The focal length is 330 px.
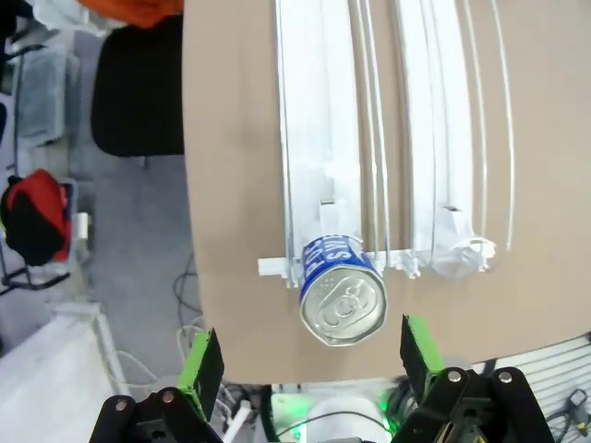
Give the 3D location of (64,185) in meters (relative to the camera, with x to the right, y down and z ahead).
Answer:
(-0.947, -0.211, 1.080)

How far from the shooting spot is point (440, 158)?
0.299 m

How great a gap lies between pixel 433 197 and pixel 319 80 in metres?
0.155

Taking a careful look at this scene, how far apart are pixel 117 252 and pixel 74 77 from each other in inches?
31.39

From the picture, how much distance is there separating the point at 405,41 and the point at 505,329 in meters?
0.350

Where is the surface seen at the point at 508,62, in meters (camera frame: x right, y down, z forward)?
(0.223, -0.191, 0.278)

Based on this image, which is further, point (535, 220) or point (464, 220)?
point (535, 220)

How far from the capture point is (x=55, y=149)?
1176 millimetres

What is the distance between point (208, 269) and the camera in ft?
1.089

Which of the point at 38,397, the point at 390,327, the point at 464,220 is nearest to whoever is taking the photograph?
the point at 464,220

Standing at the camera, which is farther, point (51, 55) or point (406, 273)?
point (51, 55)

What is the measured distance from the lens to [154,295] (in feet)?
4.322

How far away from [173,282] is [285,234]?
1.127m

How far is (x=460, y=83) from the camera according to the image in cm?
28.2

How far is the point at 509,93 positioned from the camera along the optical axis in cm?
28.6

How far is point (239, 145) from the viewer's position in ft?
0.997

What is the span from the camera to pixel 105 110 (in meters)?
0.746

